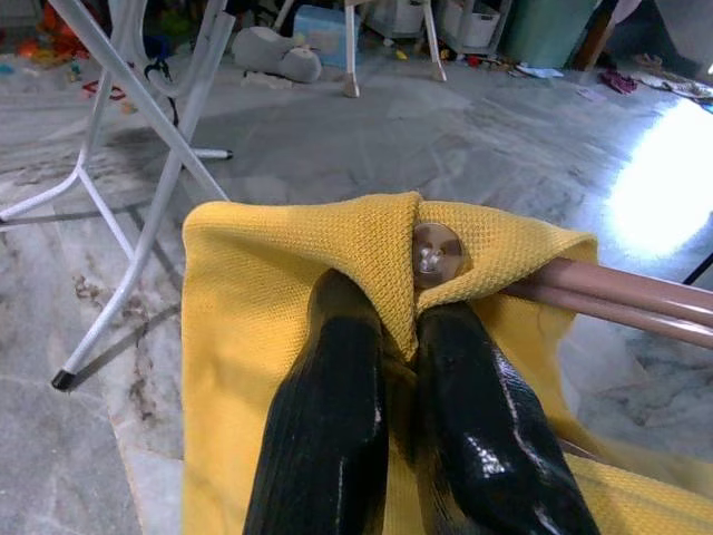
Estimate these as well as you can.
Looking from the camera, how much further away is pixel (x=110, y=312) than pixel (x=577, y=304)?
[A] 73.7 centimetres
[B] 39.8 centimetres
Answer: A
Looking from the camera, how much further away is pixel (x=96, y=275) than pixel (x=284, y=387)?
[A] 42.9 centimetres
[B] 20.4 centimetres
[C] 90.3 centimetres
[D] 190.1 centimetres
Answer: C
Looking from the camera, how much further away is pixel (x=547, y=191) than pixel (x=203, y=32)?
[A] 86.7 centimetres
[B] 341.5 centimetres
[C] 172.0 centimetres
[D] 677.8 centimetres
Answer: A
